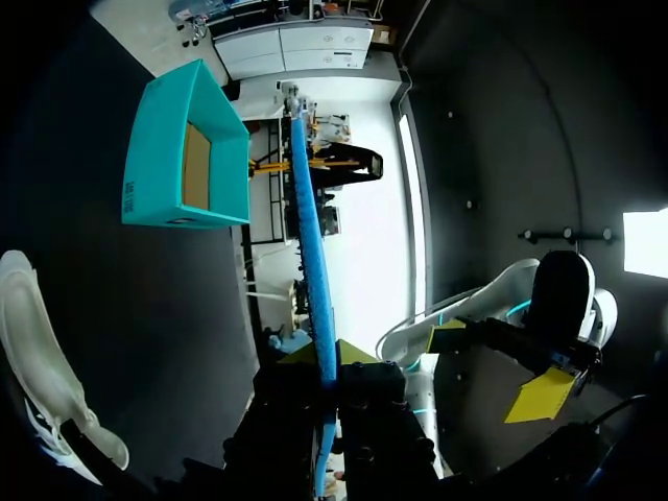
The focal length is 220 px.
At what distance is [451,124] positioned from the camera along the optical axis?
2.638 m

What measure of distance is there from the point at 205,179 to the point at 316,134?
2913 mm

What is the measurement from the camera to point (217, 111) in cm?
41.4

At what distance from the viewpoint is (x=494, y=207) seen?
7.239ft

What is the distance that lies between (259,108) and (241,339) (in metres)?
2.660

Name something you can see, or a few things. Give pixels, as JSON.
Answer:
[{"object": "insole", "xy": [314, 240]}]

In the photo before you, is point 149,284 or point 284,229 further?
point 284,229

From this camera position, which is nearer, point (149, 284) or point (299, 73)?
point (149, 284)

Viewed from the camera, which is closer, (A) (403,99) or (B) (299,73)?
(B) (299,73)

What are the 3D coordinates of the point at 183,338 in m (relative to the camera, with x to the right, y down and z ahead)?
(-0.343, 0.190, 0.397)

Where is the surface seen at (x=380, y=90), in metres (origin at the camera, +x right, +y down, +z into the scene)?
(0.772, -2.653, 2.741)

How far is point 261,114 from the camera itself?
224.3 centimetres

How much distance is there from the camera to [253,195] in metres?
2.971

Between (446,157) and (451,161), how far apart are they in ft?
0.341

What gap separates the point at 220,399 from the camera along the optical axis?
0.492 meters

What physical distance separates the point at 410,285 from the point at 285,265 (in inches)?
75.48

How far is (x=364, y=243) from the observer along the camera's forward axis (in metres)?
3.130

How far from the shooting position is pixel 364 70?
2.404 m
